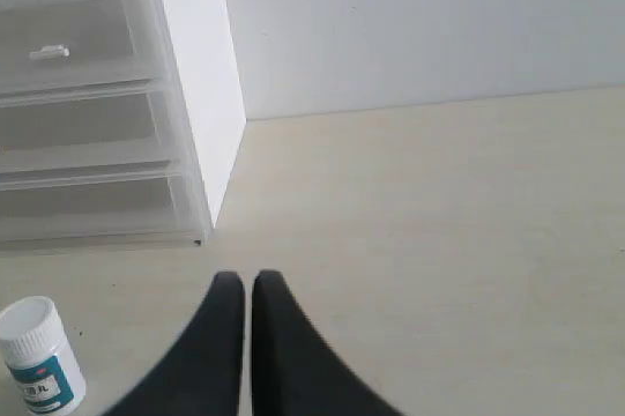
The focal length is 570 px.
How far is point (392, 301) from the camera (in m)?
0.397
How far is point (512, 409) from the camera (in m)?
0.309
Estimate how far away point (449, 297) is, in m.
0.392
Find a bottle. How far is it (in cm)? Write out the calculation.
Position in the image: (39, 359)
Endpoints: (16, 302), (65, 415)
Apparent size = √((65 − 16)² + (415 − 302)²) = 123 px
Actual size ≈ 7.7 cm
Distance = focal length × actual size / apparent size = 570 × 7.7 / 123 = 35.7 cm
